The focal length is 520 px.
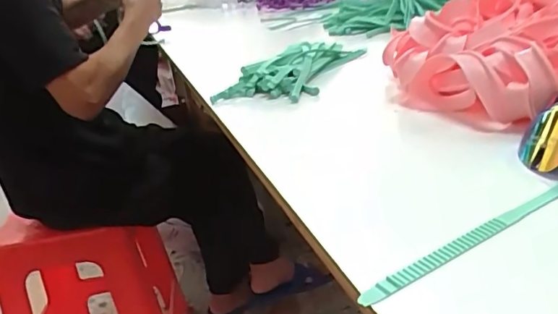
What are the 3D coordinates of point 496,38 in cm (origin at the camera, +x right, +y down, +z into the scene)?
(23.5, -12.8, 55.9)

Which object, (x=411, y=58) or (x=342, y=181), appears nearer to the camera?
(x=411, y=58)

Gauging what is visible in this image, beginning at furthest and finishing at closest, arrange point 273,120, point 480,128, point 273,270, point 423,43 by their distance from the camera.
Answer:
point 273,270 > point 273,120 > point 423,43 > point 480,128

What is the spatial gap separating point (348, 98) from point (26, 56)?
50.3 centimetres

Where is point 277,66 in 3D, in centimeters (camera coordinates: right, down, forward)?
(-0.2, -13.0, 74.7)

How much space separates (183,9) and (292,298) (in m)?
1.135

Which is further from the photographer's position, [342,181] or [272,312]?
[272,312]

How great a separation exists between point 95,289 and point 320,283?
61.9 centimetres

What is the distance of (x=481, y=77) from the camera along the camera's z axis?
507 millimetres

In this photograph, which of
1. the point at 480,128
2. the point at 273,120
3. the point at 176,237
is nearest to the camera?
the point at 480,128

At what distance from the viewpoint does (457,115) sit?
0.555 m

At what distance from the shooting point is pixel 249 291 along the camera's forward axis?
1.437m

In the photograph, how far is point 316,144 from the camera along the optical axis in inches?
32.14

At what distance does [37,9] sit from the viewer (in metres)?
0.771

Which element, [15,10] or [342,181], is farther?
[342,181]

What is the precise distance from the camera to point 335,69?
2.690 ft

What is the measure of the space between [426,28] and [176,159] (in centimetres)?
74.7

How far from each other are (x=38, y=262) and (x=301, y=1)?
106.6 centimetres

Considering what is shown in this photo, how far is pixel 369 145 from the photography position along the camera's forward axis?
84.9 centimetres

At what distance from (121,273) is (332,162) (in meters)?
0.528

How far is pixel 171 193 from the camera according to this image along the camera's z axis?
1.223 m

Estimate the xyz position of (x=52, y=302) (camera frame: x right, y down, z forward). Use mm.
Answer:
(-600, 386, 1371)

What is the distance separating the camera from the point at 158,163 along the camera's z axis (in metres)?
1.192
